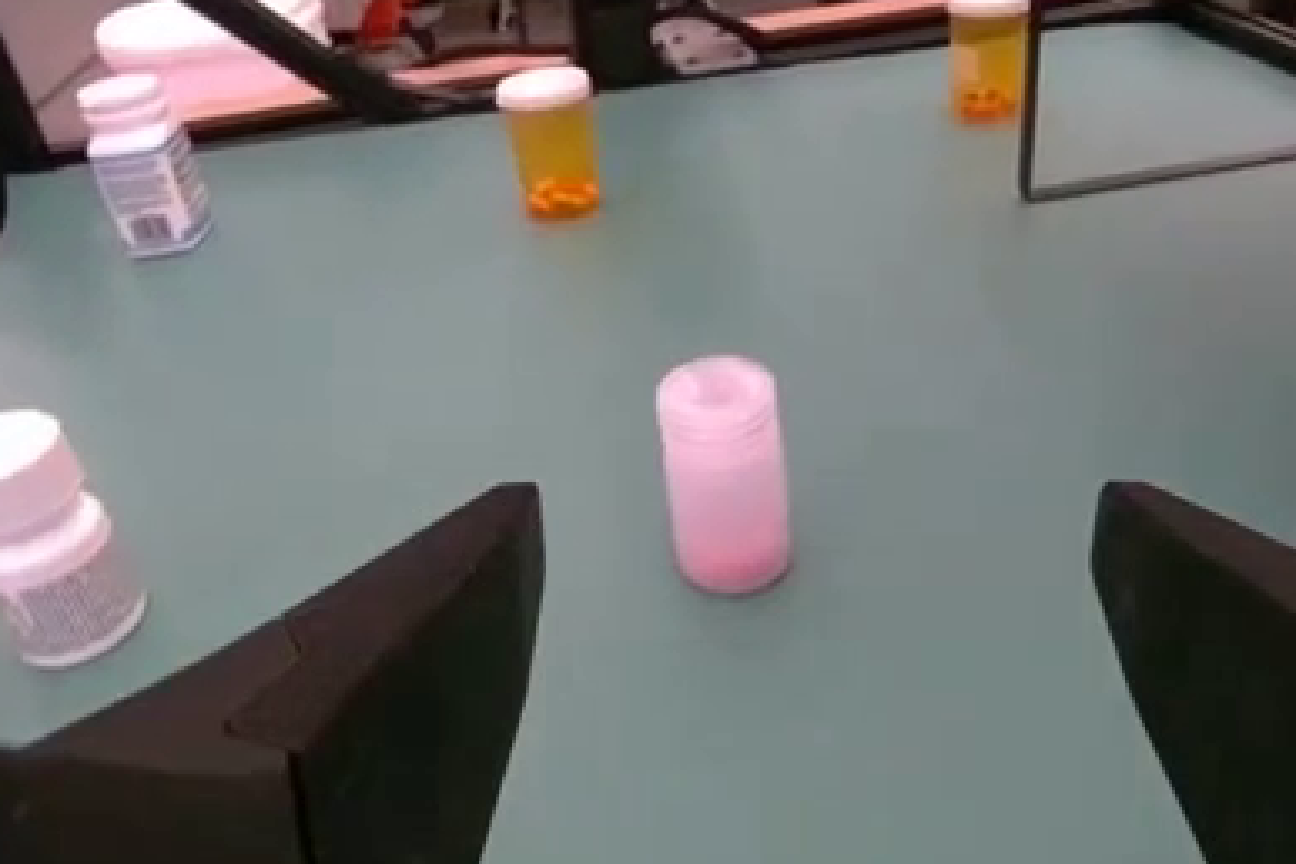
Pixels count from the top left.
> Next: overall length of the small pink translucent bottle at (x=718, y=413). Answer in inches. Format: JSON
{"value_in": 2.6}
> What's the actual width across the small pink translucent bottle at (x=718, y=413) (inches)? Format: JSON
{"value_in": 1.2}
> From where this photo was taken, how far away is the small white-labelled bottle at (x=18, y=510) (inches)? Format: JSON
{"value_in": 11.0}
